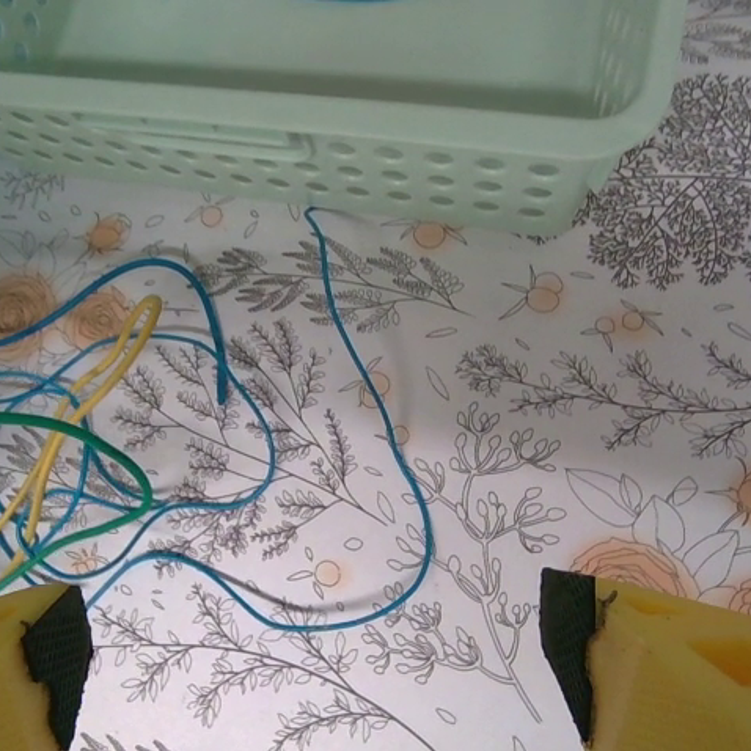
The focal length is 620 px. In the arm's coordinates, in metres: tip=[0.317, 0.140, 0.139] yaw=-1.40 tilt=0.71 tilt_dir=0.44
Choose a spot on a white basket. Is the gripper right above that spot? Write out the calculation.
White basket: at (448, 110)
Going straight down, the gripper lands at: (396, 563)
Error right in the image ≈ 0.026 m
Error up in the image ≈ 0.112 m
Image right, in the arm's axes = (cos(yaw), sin(yaw)) = (cos(-1.40), sin(-1.40)) = (0.170, -0.985)
Image up, in the arm's axes = (-sin(yaw), cos(yaw)) = (0.985, 0.170)
Move = error right · image right + error up · image up = 0.026 · (0.170, -0.985) + 0.112 · (0.985, 0.170) = (0.115, -0.007) m
Target = tip + move = (0.317, 0.140) + (0.115, -0.007) = (0.432, 0.133) m
Distance to move = √(0.115² + (-0.007)²) = 0.115 m
Lined up (within 0.02 m)? 0.115 ≥ 0.02, so no
